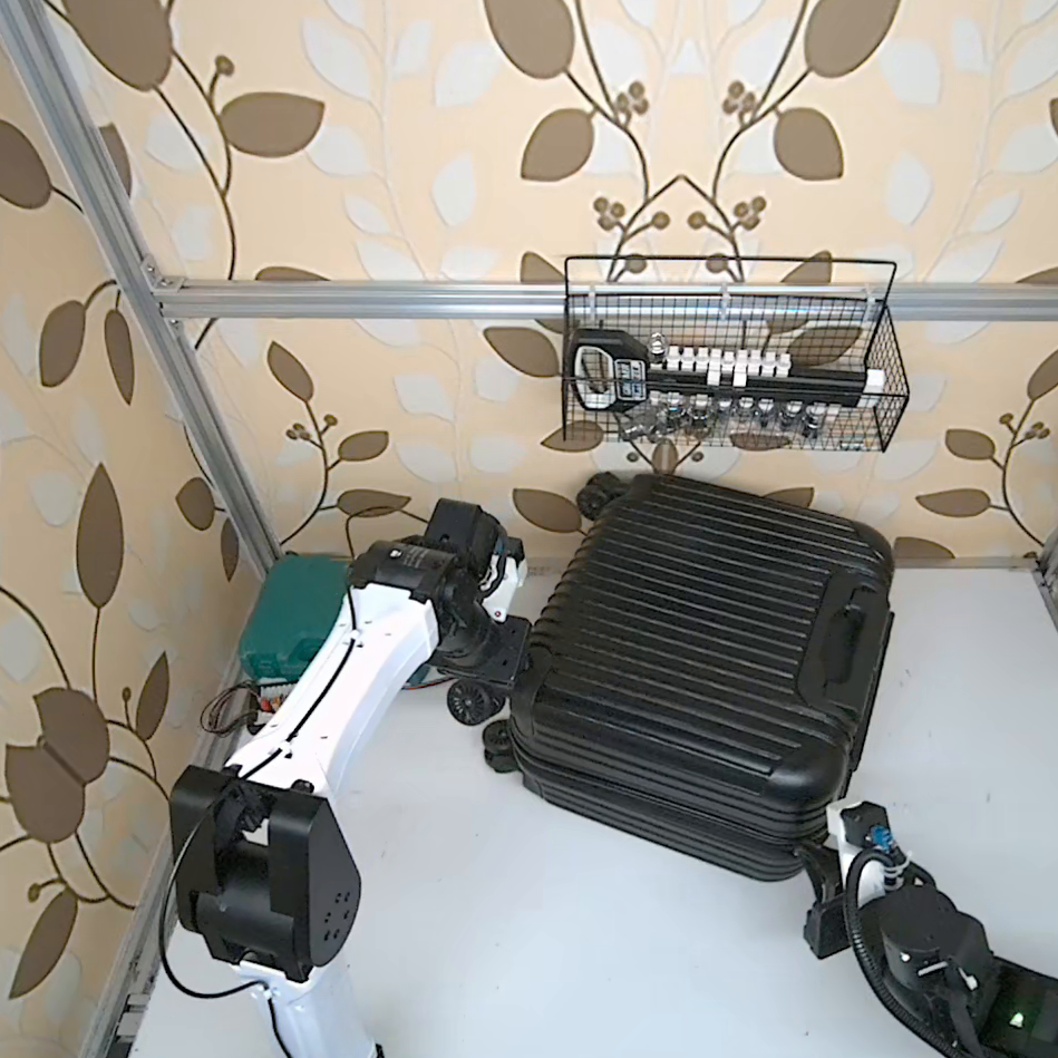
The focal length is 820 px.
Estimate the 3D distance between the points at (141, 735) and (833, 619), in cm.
80.8
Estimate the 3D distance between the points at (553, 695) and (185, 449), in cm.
62.8
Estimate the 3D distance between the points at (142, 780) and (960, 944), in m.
0.890
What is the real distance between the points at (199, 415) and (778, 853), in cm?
88.6
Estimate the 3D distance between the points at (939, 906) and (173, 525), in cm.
97.4
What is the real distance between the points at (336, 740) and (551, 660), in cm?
35.9
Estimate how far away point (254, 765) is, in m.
0.487
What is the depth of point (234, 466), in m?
1.128
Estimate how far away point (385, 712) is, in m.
0.572
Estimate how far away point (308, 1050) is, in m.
0.587
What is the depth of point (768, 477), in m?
1.157
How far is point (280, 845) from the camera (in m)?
0.473
